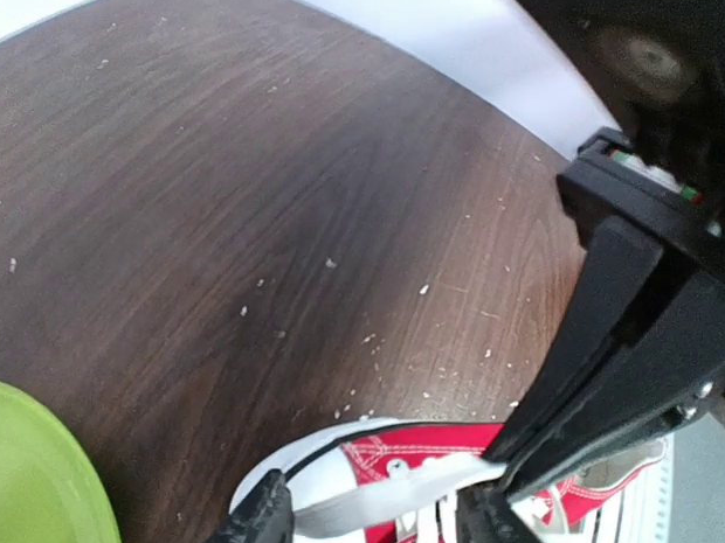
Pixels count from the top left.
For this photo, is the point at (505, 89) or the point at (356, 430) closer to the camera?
the point at (356, 430)
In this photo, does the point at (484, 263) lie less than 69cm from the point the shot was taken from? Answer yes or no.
yes
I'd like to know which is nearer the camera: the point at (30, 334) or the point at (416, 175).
the point at (30, 334)
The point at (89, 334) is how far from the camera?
~17.5cm
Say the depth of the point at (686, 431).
~30.4cm
